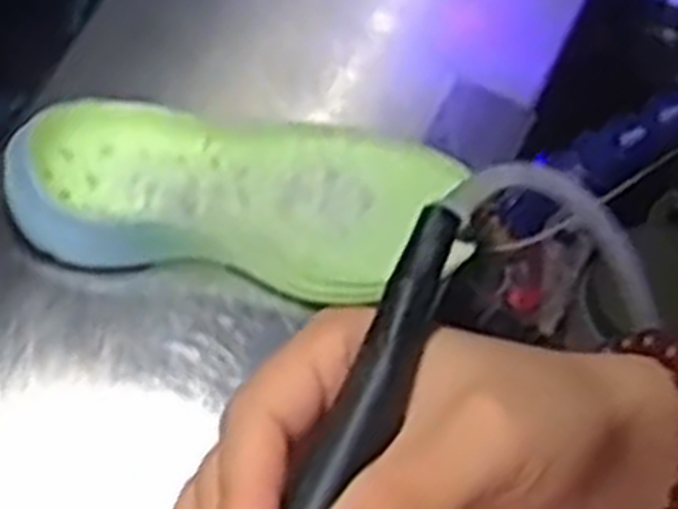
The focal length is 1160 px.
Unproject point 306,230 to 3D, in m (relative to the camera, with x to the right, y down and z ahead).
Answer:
(-0.017, -0.012, 0.587)

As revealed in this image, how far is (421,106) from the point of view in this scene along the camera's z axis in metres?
0.647

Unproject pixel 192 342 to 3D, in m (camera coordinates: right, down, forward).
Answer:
(-0.072, 0.043, 0.570)

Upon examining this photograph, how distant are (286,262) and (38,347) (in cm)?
12.9

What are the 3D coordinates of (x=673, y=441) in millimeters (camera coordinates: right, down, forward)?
(86, 49, 308)

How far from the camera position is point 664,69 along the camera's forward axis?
983 millimetres

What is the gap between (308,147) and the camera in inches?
23.64

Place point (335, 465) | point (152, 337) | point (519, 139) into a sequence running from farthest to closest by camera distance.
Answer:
point (519, 139)
point (152, 337)
point (335, 465)

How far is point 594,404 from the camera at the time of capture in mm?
281

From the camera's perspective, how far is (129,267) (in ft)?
1.865

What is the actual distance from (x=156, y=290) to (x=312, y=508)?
34.5 cm

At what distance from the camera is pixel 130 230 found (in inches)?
21.56

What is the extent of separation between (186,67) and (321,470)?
1.400 feet

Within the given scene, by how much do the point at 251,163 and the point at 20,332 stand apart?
144 millimetres

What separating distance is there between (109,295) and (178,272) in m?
0.036

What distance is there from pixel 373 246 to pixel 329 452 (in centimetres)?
33.2

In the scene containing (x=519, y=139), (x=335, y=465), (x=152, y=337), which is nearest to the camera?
(x=335, y=465)

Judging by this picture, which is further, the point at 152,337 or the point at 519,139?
the point at 519,139

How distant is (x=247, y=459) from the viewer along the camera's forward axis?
0.803 ft

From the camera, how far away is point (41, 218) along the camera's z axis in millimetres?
556

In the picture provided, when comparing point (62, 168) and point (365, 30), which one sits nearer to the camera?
point (62, 168)

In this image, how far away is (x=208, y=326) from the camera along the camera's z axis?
1.884 feet

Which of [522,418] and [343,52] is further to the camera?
[343,52]
